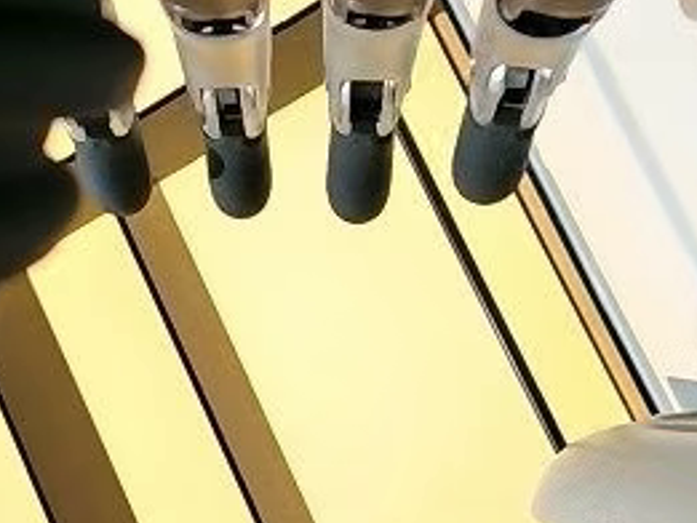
The spot at pixel (249, 209) is more remote from the camera than the spot at pixel (482, 70) by 47mm.
In this image, the depth of the spot at pixel (118, 188) is roughly 171mm.
From where the picture was taken, the spot at pixel (682, 190) is about 301mm away.
Of the spot at pixel (626, 505) and the spot at pixel (399, 44), the one farther from the camera is the spot at pixel (626, 505).
The distance between the lens and the spot at pixel (412, 17) is 140mm.
A straight line from the spot at pixel (482, 70) to the spot at pixel (682, 190) would be 180mm long.
Measured point to point, the spot at pixel (399, 44) and the spot at pixel (249, 209) are 58mm apart.
